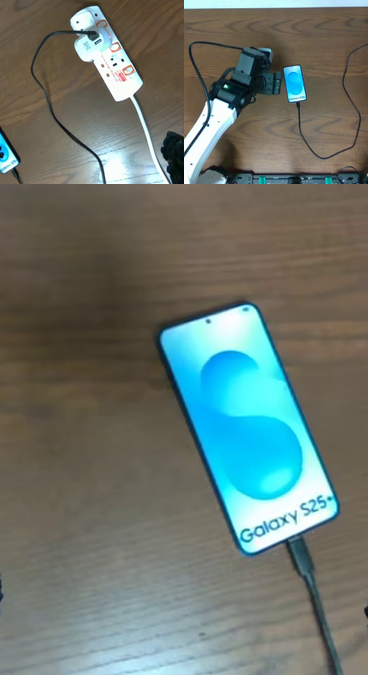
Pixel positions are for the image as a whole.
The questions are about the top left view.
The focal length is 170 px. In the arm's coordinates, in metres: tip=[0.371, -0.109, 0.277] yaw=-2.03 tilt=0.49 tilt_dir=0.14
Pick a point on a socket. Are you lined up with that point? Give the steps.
Socket: pixel (109, 56)
Where the gripper would land: (112, 103)
Gap right in the picture ≈ -0.004 m
Gap up in the picture ≈ 0.097 m
Picture right, in the arm's axes = (cos(yaw), sin(yaw)) = (cos(-2.03), sin(-2.03)) = (-0.443, -0.896)
Picture up, in the arm's axes = (-sin(yaw), cos(yaw)) = (0.896, -0.443)
Move = gap right · picture right + gap up · picture up = -0.004 · (-0.443, -0.896) + 0.097 · (0.896, -0.443) = (0.089, -0.039) m
Target = tip + move = (0.371, -0.109) + (0.089, -0.039) = (0.460, -0.148) m
Length of the move = √(0.089² + (-0.039)²) = 0.097 m
Lined up (within 0.02 m)? 0.097 ≥ 0.02, so no
